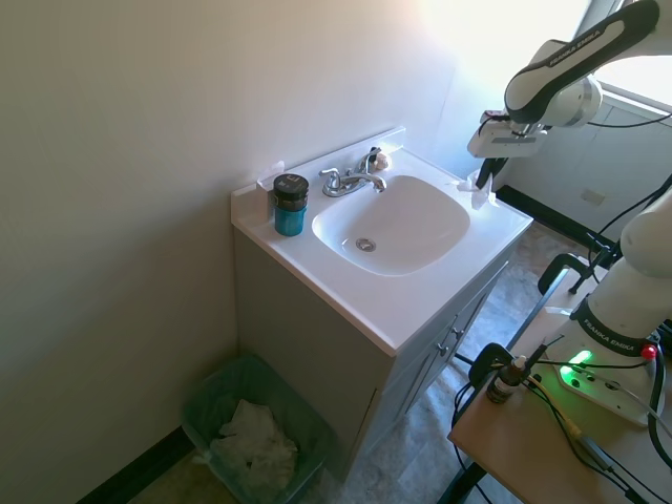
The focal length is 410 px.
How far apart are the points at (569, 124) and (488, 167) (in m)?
0.209
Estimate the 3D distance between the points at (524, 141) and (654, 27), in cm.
36.9
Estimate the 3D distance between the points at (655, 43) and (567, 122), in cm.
19.1
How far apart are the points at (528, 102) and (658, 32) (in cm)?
18.8
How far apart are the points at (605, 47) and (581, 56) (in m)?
0.035
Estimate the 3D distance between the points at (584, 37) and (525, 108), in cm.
12.8
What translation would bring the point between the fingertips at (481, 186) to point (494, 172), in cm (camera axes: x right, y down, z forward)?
1.6, -2.6, -3.8
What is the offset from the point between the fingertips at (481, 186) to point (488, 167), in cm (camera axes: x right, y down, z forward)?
-0.3, -3.5, -5.6
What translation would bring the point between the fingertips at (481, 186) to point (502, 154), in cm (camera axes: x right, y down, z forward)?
1.7, -5.7, -8.6
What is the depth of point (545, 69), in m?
0.682
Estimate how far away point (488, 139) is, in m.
0.868
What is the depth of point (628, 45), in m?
0.583
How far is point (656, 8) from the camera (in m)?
0.553
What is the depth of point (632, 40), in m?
0.575
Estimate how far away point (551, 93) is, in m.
0.682
